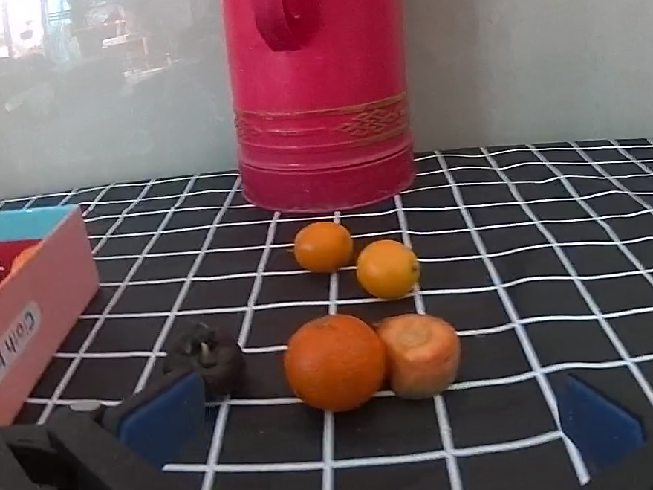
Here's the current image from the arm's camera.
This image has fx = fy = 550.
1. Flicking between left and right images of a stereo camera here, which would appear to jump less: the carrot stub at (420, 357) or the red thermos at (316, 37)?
the red thermos
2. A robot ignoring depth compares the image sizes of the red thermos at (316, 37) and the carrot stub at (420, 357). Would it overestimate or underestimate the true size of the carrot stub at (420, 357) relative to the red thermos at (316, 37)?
overestimate
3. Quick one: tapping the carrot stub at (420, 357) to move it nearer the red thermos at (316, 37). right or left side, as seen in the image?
right
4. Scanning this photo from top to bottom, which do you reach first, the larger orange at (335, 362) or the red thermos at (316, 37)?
the red thermos
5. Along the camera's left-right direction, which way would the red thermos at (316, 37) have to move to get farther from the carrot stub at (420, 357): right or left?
left
